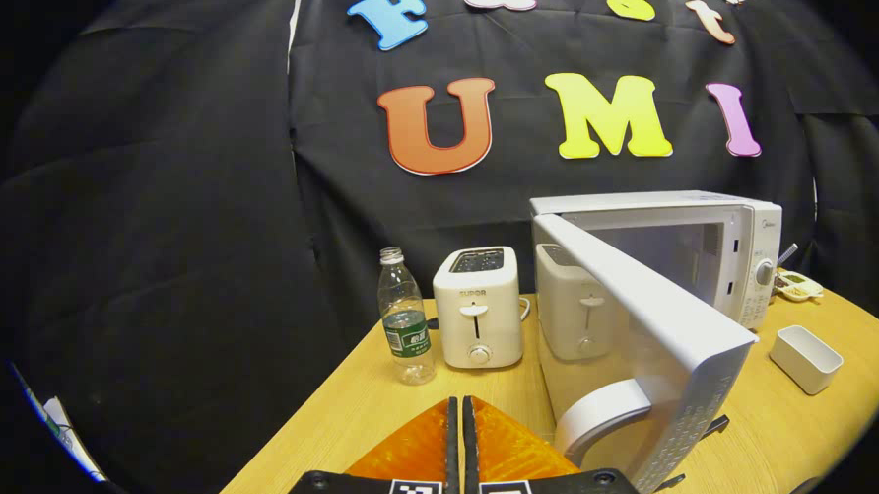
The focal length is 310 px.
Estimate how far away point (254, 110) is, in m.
0.56
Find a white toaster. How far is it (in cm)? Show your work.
Location: (477, 277)
Opposite edges: (436, 311), (520, 305)
Size in pixels = sqrt((520 - 436)^2 + (311 - 305)^2) = 84 px
Physical size: about 11.2 cm
Distance from the camera = focal length * physical size / size in pixels = 310 * 11.2 / 84 = 41.3 cm
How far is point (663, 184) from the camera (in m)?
0.72
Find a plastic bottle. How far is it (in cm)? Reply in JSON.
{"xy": [403, 314], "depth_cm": 38.5}
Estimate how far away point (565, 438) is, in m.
0.11
